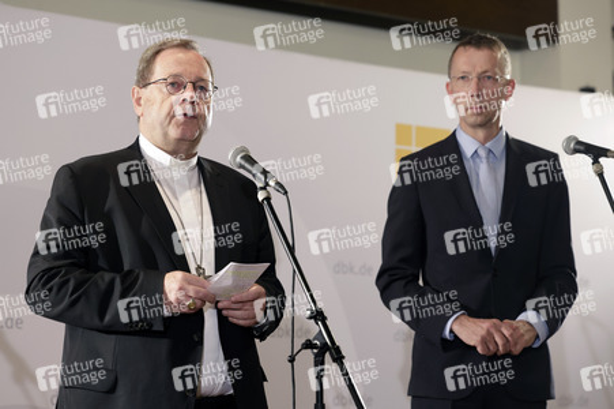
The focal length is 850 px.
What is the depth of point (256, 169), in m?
2.764
